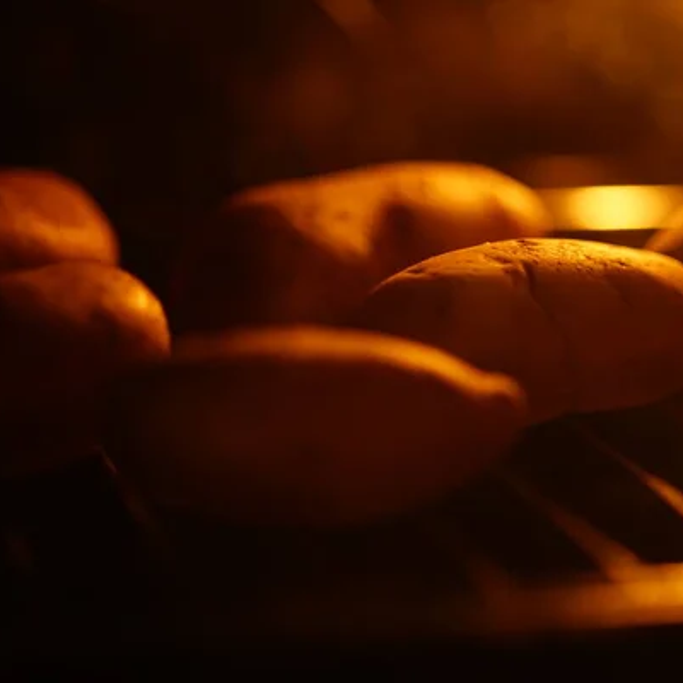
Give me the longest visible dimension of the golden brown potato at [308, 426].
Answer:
Best guess, 0.11 m.
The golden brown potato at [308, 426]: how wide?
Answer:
About 0.05 m.
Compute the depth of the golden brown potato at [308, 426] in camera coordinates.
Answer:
The camera is 0.51 m from the golden brown potato at [308, 426].
